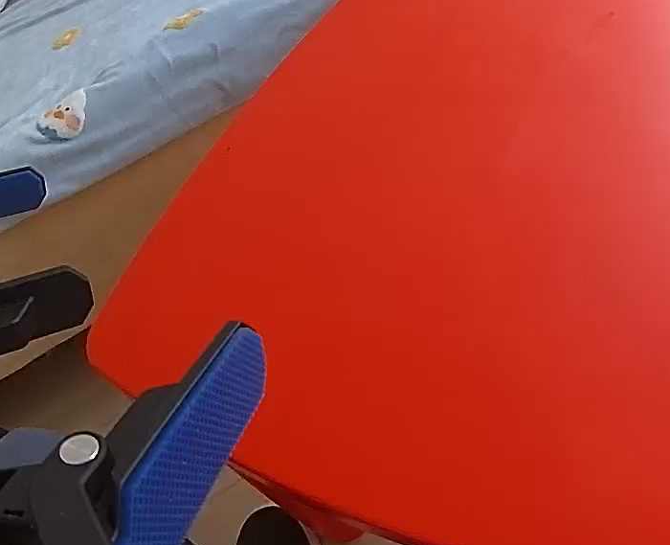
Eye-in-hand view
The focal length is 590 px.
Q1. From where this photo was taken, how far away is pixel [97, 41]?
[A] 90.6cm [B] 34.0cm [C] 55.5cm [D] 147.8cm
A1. A

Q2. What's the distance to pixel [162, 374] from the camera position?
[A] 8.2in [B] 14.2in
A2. B

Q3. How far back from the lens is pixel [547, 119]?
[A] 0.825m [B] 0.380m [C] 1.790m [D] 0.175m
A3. B

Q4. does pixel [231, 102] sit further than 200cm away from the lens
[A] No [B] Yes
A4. A

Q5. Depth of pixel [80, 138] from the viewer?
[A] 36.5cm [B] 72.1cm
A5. B

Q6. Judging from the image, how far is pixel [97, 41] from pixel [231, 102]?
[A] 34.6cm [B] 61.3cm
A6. A

